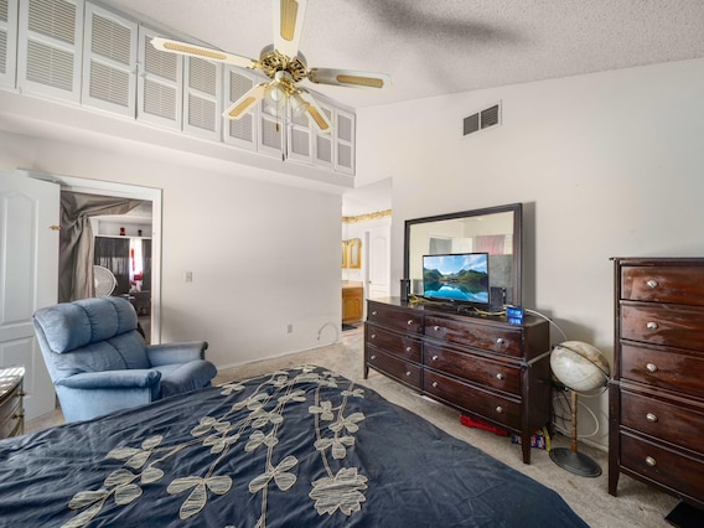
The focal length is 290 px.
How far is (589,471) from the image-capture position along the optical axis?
179 centimetres

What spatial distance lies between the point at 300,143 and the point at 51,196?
2496mm

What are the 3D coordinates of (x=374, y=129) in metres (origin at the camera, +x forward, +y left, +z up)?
(3.91, -0.32, 1.83)

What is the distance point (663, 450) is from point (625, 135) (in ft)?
6.38

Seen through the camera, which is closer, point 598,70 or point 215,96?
point 598,70

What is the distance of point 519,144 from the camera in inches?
98.1

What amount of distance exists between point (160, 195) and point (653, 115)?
4336 mm

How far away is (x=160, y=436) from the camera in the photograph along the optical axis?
1.12m

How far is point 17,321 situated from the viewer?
2.47 meters

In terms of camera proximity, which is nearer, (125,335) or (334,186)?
(125,335)

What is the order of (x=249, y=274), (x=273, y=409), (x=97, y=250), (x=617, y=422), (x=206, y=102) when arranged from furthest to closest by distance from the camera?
(x=97, y=250) > (x=249, y=274) > (x=206, y=102) > (x=617, y=422) > (x=273, y=409)

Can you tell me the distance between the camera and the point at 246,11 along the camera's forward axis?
2346 mm

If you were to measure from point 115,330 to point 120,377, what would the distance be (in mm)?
737

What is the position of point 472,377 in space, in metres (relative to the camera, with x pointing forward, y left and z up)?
(2.17, -0.92, -0.86)

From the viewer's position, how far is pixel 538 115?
2.38 metres

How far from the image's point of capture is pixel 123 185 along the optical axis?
119 inches

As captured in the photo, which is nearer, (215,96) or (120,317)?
(120,317)

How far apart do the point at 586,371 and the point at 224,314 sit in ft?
11.8

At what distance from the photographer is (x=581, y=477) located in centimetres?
177

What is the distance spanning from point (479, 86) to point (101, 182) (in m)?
3.81

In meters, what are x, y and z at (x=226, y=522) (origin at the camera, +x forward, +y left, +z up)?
(0.75, 0.32, -0.67)

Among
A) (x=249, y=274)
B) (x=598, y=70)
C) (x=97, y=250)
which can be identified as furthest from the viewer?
(x=97, y=250)

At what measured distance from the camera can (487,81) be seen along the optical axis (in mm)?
2557
